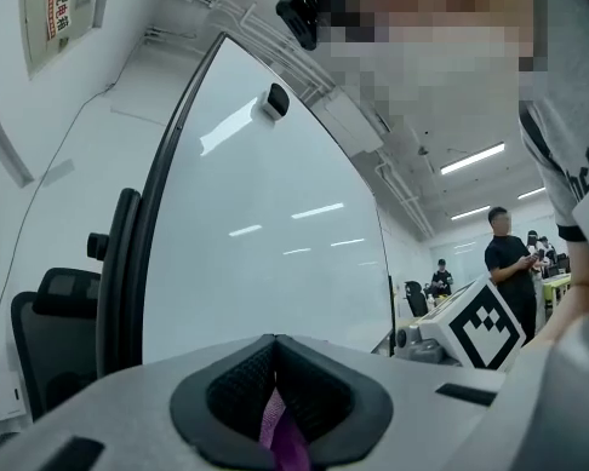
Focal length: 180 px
From where this photo was taken, how far away is the surface at [234, 211]? 0.25 m
From where this photo was taken, how far away is the surface at [423, 273]? 4.68 m
From where this photo was taken, how far away is the surface at [190, 136]? 0.21 m
From where this photo was taken, how far away is the surface at [421, 230]? 4.62 m
From where this photo was taken, how far away is the surface at [402, 139]? 3.02 m
From where this photo was taken, how far away is the surface at [433, 246]? 4.68 m
Give me the direct distance from the surface at [293, 202] to the surface at [234, 211]. 0.16 m
